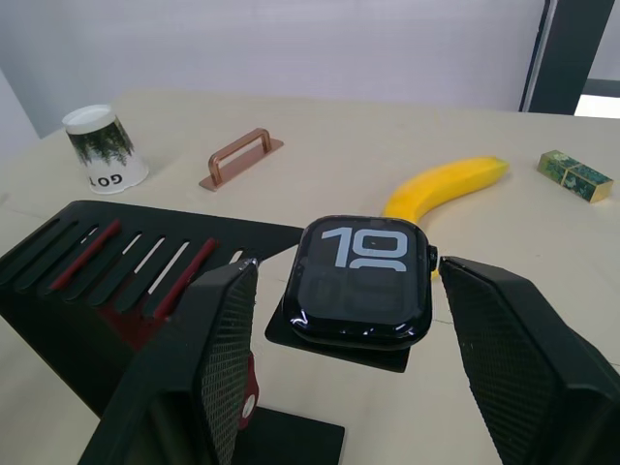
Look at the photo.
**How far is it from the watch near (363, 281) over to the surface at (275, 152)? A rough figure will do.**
445 mm

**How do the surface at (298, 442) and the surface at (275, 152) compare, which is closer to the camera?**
the surface at (298, 442)

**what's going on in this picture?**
a dark gripper is around a black smartwatch above a pale table, with a banana, a paper cup, a copper-coloured handle, a small green and gold box and a black slotted object also in view.

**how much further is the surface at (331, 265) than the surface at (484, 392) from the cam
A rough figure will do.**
22 mm

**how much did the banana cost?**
i can't tell what it cost from a photo.

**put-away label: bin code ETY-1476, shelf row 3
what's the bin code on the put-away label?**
ETY-1476

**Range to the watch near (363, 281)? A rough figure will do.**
100 mm

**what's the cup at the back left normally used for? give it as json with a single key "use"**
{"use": "holding drinks"}

